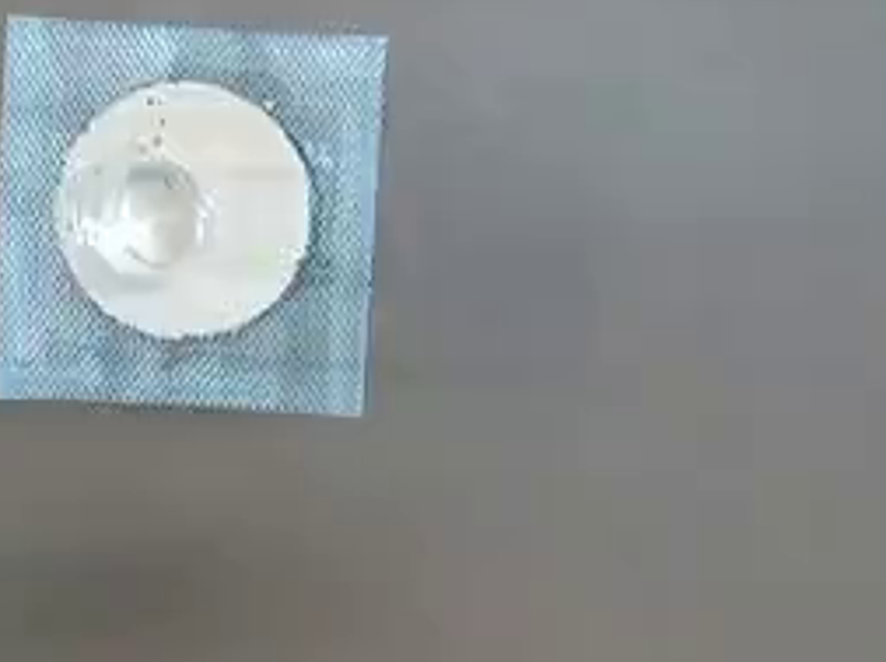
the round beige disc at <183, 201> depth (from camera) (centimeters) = 43.8
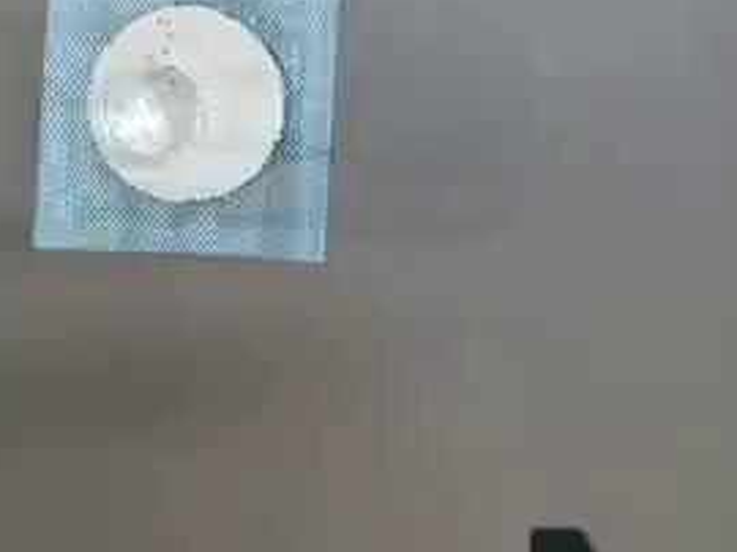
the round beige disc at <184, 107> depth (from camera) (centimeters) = 44.4
